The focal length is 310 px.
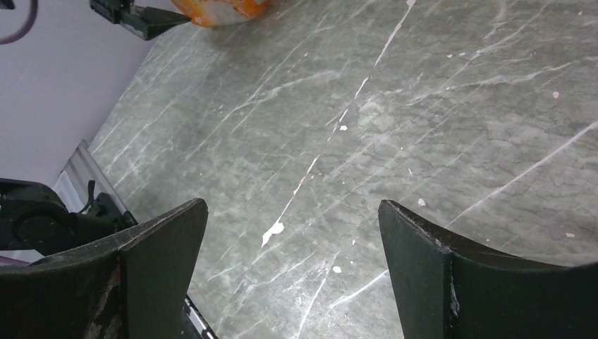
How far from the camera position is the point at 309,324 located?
0.890 feet

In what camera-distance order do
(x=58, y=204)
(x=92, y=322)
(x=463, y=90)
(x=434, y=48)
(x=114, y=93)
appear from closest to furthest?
(x=92, y=322) → (x=463, y=90) → (x=434, y=48) → (x=58, y=204) → (x=114, y=93)

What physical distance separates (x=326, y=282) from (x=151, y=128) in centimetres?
40.7

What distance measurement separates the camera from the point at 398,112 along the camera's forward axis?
297 mm

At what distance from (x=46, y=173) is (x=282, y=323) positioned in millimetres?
622

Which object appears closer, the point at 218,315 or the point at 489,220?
the point at 489,220

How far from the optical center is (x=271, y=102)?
1.285ft

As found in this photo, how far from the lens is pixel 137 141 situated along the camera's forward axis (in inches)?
20.86

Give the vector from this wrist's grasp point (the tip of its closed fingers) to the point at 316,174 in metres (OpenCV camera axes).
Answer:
(0.018, -0.012, 0.172)

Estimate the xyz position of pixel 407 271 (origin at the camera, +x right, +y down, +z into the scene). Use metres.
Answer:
(0.037, 0.037, 0.109)

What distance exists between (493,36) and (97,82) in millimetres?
675

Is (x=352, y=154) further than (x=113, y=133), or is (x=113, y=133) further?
(x=113, y=133)

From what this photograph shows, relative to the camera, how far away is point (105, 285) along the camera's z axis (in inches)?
2.96

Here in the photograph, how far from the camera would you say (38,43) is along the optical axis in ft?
1.719

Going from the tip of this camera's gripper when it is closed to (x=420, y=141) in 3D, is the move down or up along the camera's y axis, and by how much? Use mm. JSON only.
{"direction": "up", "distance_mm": 43}

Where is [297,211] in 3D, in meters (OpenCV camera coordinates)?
(-0.007, 0.045, 0.316)

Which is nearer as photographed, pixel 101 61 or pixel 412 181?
pixel 412 181

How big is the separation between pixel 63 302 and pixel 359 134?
277 millimetres

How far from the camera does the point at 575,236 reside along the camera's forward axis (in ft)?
0.661

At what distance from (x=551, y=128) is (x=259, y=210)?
273mm

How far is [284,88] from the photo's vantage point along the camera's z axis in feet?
1.275

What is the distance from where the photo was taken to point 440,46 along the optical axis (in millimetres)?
298

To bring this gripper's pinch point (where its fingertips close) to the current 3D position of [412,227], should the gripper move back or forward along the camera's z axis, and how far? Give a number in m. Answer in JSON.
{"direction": "back", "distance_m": 0.046}

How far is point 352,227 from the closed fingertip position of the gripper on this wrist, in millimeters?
146

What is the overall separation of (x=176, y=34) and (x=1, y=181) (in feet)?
1.243

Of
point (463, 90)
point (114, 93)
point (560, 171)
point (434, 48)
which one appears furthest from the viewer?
point (114, 93)

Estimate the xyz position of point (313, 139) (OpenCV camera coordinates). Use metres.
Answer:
(0.010, -0.031, 0.337)
